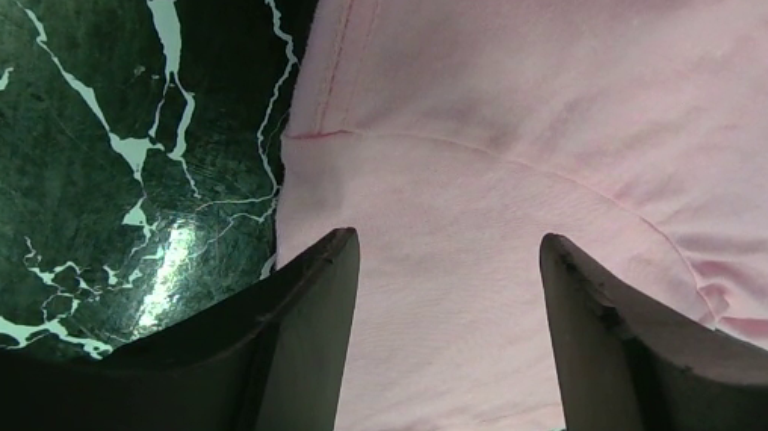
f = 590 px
> Which side should the pink cloth at (622, 26) be moved toward, right or left in this photo, to come in line with the gripper?
left
> Does a forward translation of 30 millimeters leave the gripper's fingertips short of the point level with the pink cloth at (622, 26)? (Y/N)
Y.
